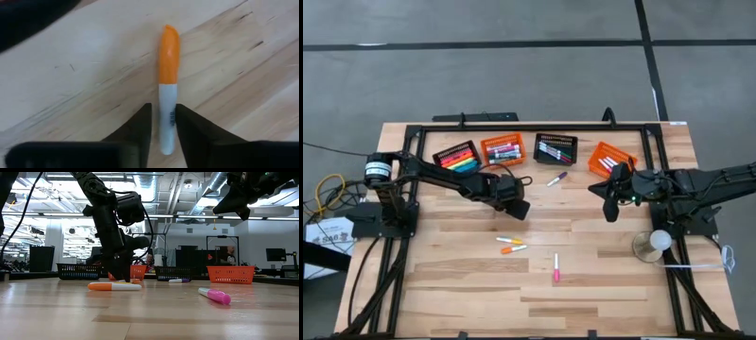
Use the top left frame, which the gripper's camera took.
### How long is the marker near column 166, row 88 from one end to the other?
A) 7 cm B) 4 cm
A) 7 cm

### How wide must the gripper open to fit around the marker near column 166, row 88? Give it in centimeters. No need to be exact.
1 cm.

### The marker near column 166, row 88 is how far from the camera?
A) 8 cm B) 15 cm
A) 8 cm

